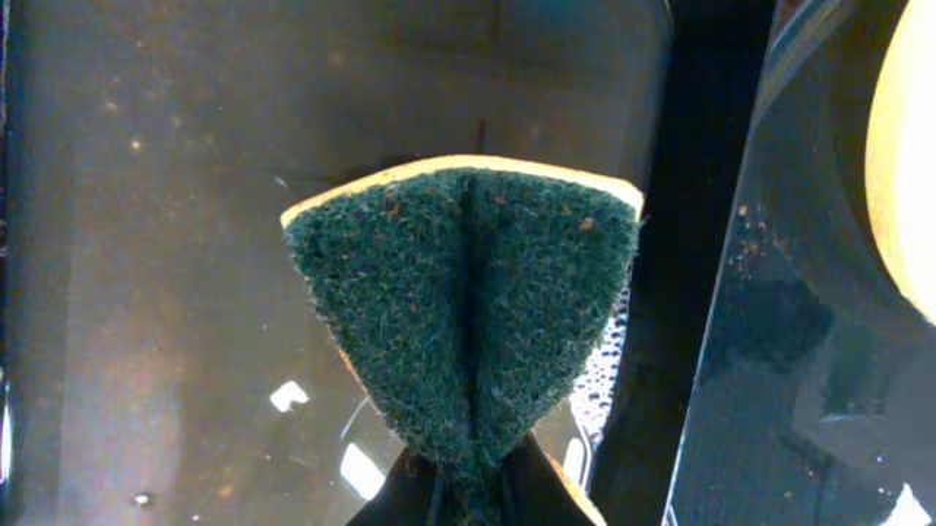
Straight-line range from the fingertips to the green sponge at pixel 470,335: 2.9 cm.
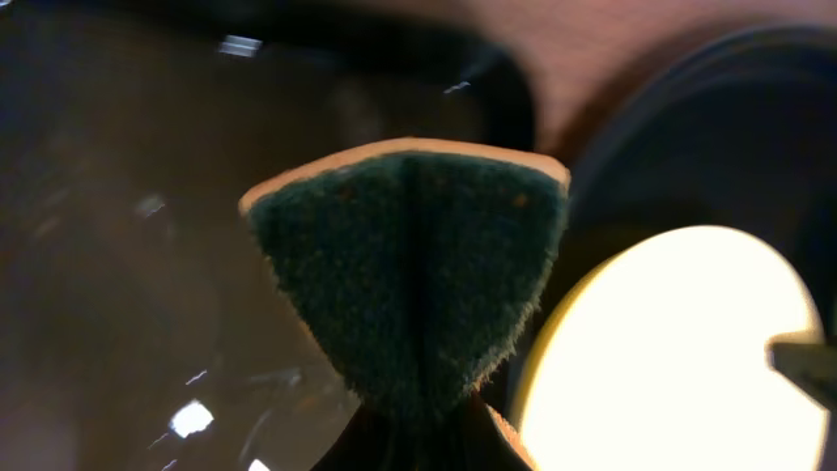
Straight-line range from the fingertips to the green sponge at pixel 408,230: 4.2 cm.
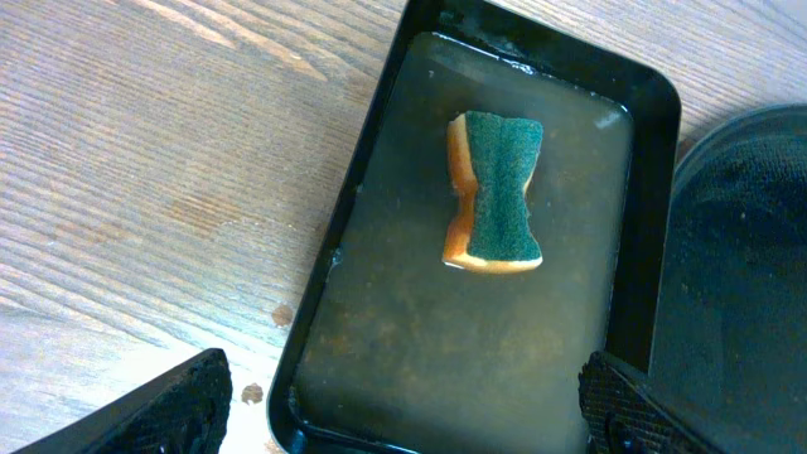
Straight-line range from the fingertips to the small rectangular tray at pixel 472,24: 24.2 cm.
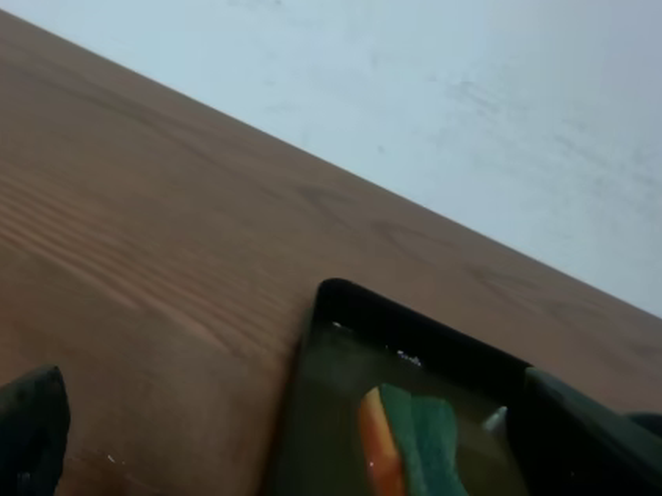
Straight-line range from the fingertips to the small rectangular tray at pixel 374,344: 28.6 cm.
